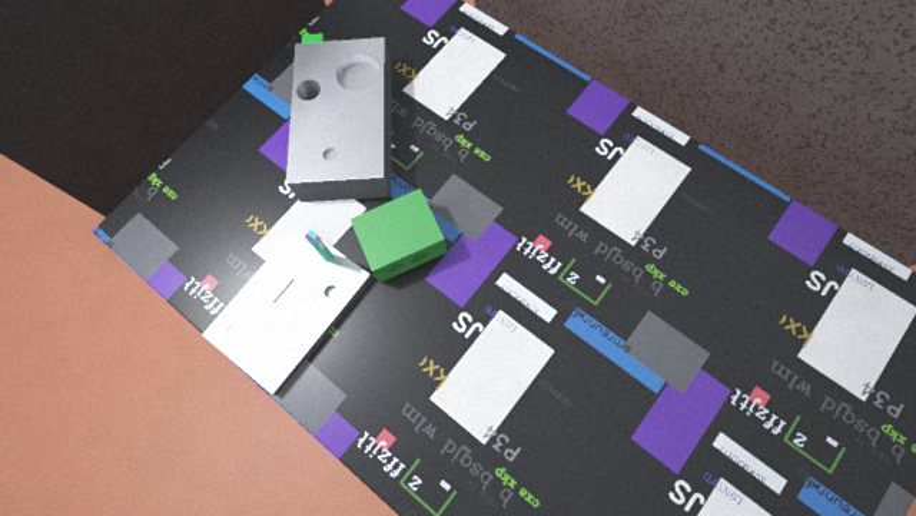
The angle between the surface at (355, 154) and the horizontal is 0 degrees.
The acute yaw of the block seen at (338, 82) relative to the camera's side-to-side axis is 88 degrees.
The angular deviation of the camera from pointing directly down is 19 degrees.
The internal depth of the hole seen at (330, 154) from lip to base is 6 millimetres.
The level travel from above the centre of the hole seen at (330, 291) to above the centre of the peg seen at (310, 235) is 39 millimetres.
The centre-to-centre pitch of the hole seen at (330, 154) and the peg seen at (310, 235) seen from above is 107 millimetres.
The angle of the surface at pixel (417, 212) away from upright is 90 degrees.
